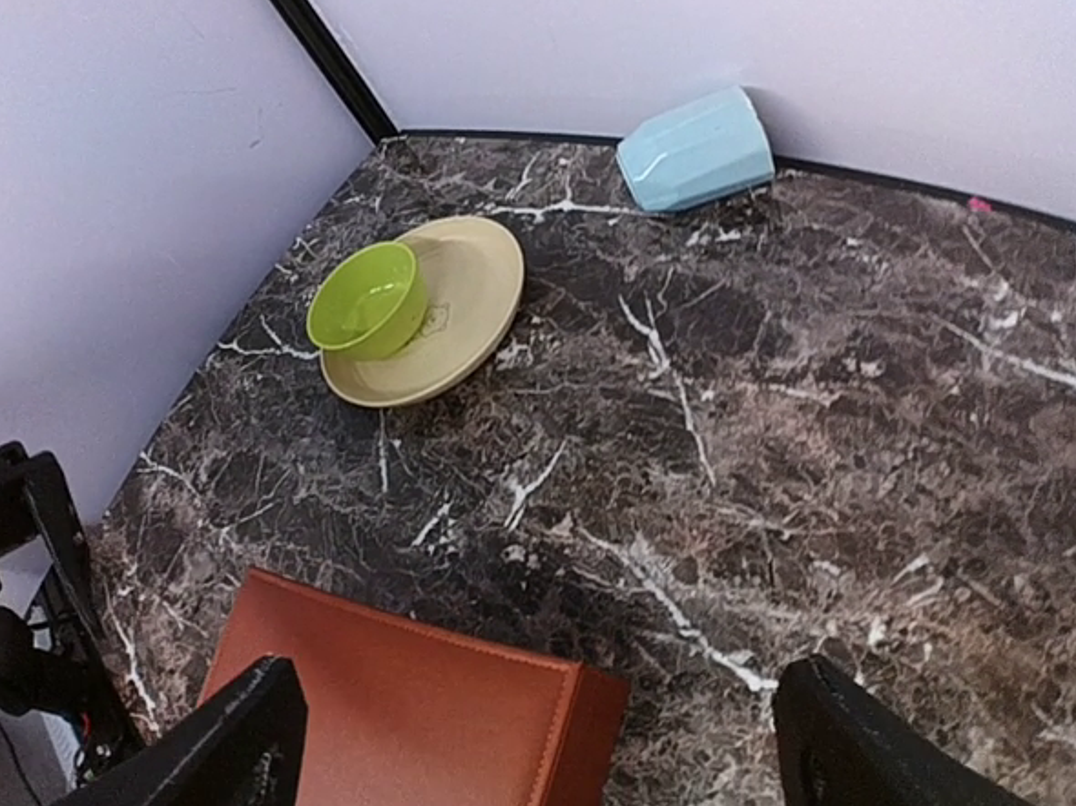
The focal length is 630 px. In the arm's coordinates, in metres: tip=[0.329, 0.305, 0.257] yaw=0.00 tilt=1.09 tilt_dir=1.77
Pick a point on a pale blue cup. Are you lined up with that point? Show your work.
Pale blue cup: pixel (697, 152)
Where the gripper would land if it went straight down: (716, 731)
Offset right in the image ~ 0.055 m, after correcting for the viewing angle (in raw pixels, the point is left of the landing spot)
Offset up in the image ~ 0.375 m
Image right, in the arm's axes = (cos(yaw), sin(yaw)) = (cos(0.00), sin(0.00)) = (1.000, 0.000)
Image up, in the arm's axes = (-sin(yaw), cos(yaw)) = (0.000, 1.000)
Move = offset right * image right + offset up * image up = 0.055 * (1.000, 0.000) + 0.375 * (0.000, 1.000) = (0.055, 0.375) m
Goal = tip + move = (0.329, 0.305) + (0.055, 0.375) = (0.384, 0.680) m
Distance to move = sqrt(0.055**2 + 0.375**2) = 0.379 m
Lined up (within 0.02 m)? 0.379 >= 0.02, so no
